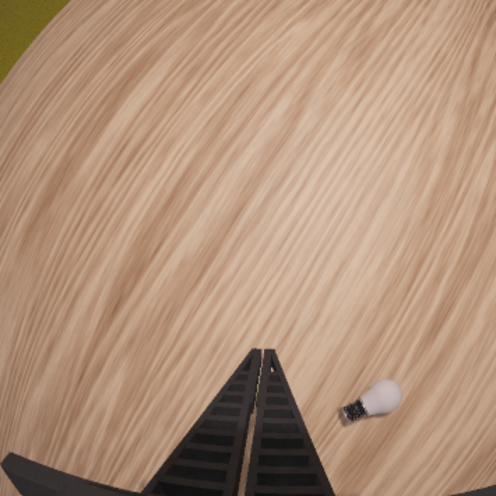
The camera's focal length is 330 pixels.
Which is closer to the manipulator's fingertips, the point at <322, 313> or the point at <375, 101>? the point at <322, 313>
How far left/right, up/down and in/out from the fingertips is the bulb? 63 mm right, 62 mm down, 46 mm forward
